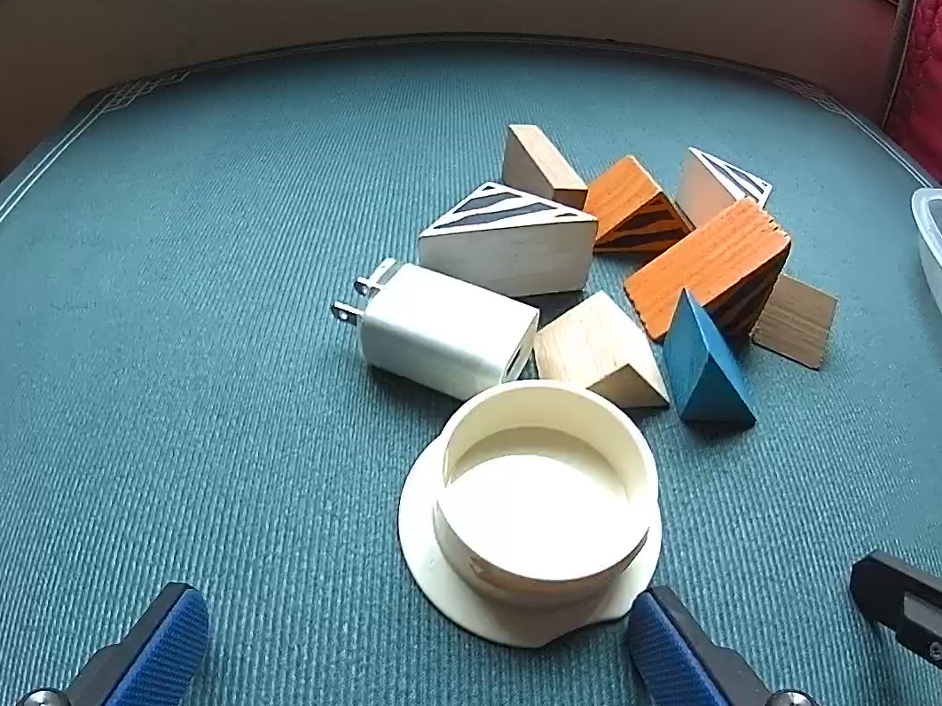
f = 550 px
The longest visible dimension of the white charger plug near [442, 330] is 0.05 m.
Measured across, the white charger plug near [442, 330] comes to 0.03 m.
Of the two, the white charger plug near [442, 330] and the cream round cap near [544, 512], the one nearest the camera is the cream round cap.
